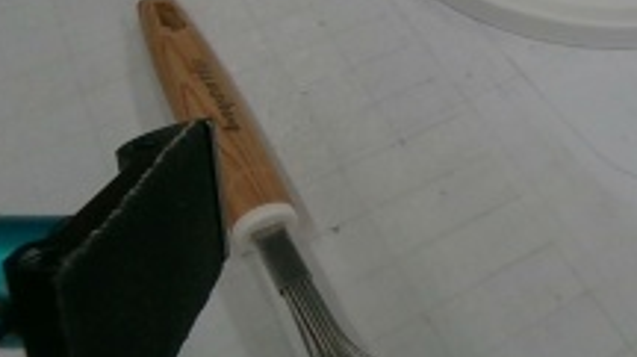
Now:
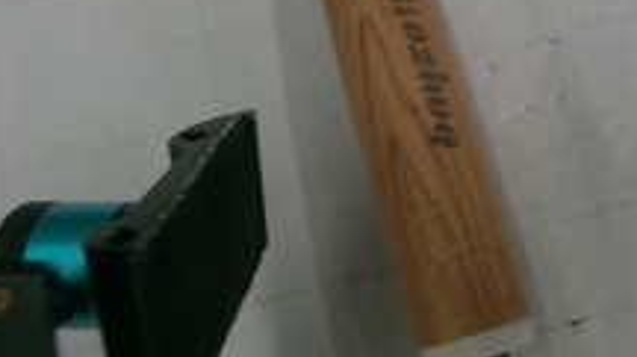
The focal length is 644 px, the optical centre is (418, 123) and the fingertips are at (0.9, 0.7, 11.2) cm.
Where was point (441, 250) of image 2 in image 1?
[234, 175]
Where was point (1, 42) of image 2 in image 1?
out of view
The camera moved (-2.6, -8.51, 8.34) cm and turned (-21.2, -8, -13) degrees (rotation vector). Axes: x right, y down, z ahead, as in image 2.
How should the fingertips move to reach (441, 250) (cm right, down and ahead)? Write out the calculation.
Same point in image 1: (234, 175)
Lens distortion: small
With the camera's turn undone = (234, 175) rotated by (21.2, 8, 13) degrees = (342, -99)
Disparity in y = -99 - 250 = -349 px
Pixels from centre = -99 - 123 = -222 px
Depth = (focal length * move down - pixels from centre * move ahead) / disparity = (644 * (-8.51) - (-222) * 8.34) / (-349) = (-5480.44 - (-1851.48)) / (-349) = -3628.96 / (-349) = 10.4 cm
Right of the camera = (x - centre x) * depth / focal length = (441 - 418) * 10.4 / 644 = 0.4 cm
Down from the camera = (y - centre y) * depth / focal length = (250 - 123) * 10.4 / 644 = 2.1 cm
From the fingertips = (right, down, depth) - fingertips = (0.4, 2.1, 10.4) - (0.9, 0.7, 11.2) = (-0.5, 1.4, -0.8) cm
Between the fingers? maybe
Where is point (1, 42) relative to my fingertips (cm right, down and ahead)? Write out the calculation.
Same point in image 1: out of view, so can't triangulate
Estimated depth ≈ 14.0 cm
Right of the camera = (x - centre x) * depth / focal length = (1 - 418) * 14.0 / 644 = -9.1 cm
Down from the camera = (y - centre y) * depth / focal length = (42 - 123) * 14.0 / 644 = -1.8 cm
From the fingertips = (right, down, depth) - fingertips = (-9.1, -1.8, 14.0) - (0.9, 0.7, 11.2) = (-10.0, -2.5, 2.8) cm
Between the fingers? no
